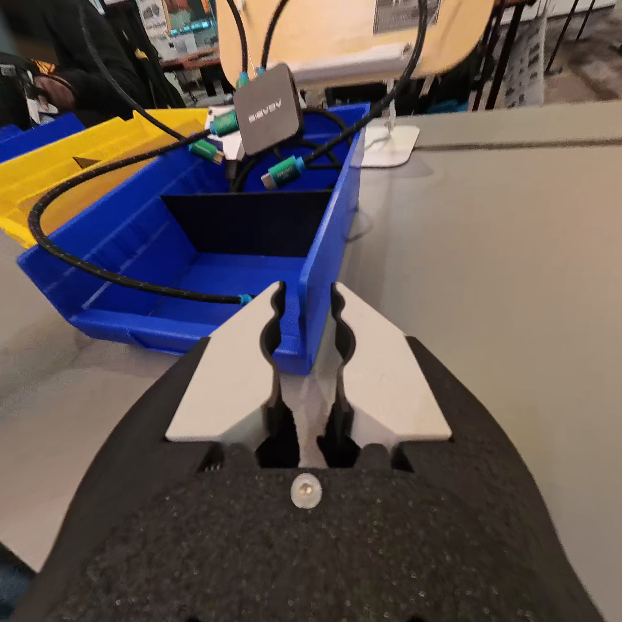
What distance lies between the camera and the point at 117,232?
0.24 meters

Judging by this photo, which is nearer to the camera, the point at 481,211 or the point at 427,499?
the point at 427,499

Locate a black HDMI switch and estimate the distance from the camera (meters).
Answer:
[269, 112], 0.236 meters

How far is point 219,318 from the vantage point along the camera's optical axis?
0.842 feet

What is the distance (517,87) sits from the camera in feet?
5.45

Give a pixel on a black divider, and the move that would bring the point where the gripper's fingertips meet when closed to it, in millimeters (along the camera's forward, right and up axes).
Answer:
(249, 222), offset (119, -63, 77)

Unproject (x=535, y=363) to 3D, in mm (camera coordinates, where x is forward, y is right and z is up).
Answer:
(183, 158, -37)

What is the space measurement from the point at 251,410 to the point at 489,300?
23.1 cm

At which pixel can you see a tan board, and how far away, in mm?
[336,27], 321 mm

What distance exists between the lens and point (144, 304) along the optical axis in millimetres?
268

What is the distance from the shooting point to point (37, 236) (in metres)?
0.19

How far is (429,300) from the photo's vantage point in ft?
0.76

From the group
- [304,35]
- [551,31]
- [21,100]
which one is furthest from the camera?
[551,31]

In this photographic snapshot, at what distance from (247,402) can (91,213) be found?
25.0 centimetres

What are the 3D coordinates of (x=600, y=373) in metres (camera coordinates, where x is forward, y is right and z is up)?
(0.172, 0.191, -0.041)

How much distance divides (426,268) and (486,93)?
3368 mm

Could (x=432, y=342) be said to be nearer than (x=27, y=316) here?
Yes

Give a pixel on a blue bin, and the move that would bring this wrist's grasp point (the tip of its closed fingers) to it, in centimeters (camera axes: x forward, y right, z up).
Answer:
(118, 235), offset (8.8, -17.7, 5.4)

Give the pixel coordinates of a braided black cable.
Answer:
(100,272)

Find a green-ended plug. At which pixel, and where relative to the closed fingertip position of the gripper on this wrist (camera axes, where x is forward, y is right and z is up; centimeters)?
(224,122), offset (10.4, -8.4, 16.9)

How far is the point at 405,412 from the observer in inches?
2.68

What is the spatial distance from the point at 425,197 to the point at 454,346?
0.745 ft

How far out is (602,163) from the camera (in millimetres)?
324
